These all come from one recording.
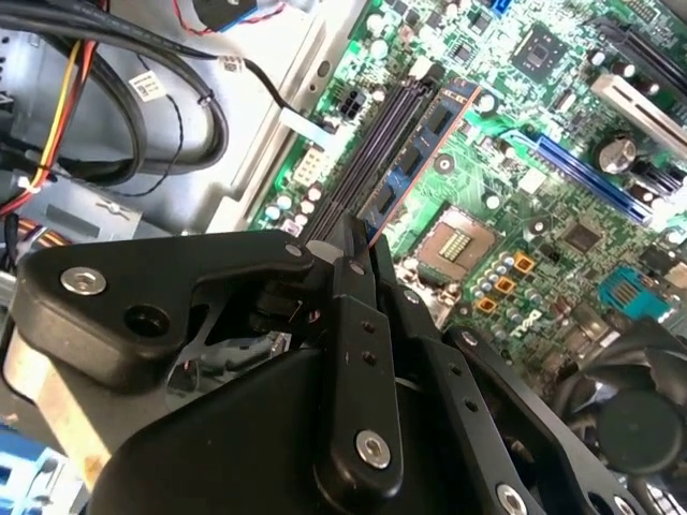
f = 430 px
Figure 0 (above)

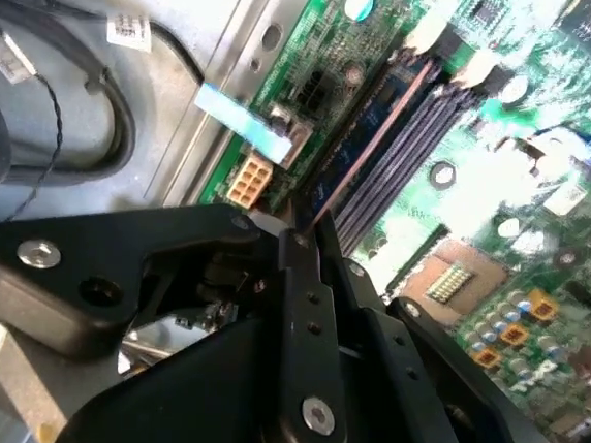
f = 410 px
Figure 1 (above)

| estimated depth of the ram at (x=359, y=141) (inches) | 5.3 |
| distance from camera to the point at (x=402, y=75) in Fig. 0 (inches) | 8.7 |
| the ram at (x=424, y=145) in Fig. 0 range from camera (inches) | 6.0 |
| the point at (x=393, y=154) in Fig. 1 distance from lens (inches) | 6.2 |
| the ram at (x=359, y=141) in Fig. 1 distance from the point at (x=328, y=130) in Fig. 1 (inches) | 0.9 |
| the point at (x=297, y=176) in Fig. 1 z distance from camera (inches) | 6.4 |
